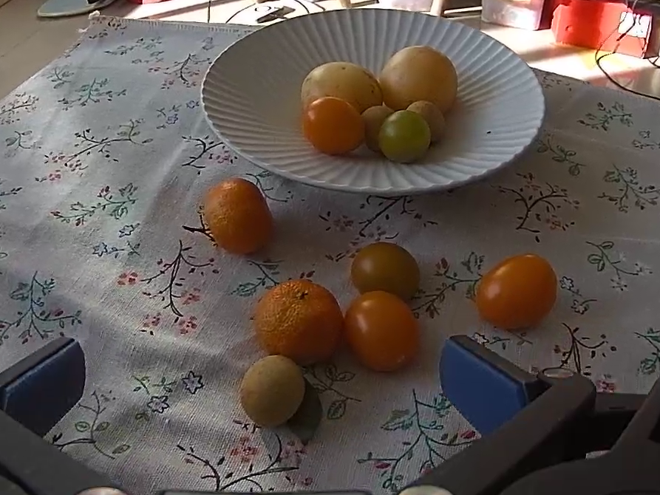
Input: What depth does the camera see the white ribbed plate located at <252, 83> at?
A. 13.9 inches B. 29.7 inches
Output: A
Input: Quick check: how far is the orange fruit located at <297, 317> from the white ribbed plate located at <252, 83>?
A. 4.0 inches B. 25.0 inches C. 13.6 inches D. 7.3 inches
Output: D
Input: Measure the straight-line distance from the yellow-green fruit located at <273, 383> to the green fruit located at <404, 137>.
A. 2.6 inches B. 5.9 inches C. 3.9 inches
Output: B
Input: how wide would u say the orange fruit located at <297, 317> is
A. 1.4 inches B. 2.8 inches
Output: A
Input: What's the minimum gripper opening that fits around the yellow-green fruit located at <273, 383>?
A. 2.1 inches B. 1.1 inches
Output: B
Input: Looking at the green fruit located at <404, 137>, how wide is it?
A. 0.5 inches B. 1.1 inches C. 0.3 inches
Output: B
